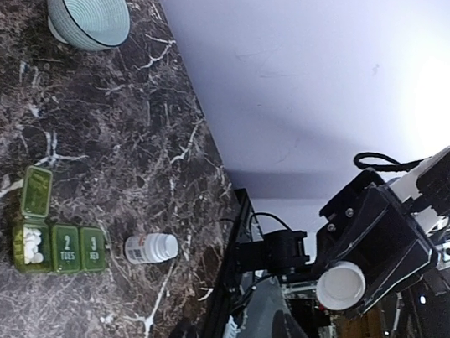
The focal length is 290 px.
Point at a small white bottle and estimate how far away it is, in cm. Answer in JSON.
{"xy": [152, 248], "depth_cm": 29.1}
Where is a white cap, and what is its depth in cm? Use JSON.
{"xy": [340, 288], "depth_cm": 15.5}
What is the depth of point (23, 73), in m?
0.210
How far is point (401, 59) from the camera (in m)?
0.524
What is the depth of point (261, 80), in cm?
62.1
